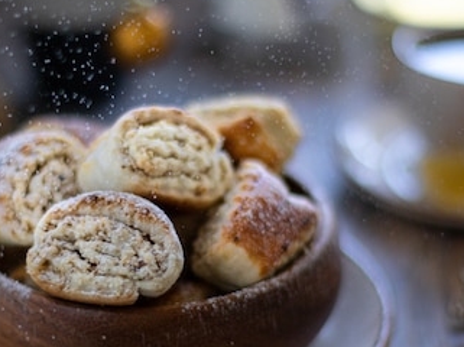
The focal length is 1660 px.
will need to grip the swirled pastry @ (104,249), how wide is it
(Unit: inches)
2.3
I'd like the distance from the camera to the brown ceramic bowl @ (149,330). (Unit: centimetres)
63.8
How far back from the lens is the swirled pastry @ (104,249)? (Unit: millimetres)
635
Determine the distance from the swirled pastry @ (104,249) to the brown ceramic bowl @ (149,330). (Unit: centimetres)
3.6
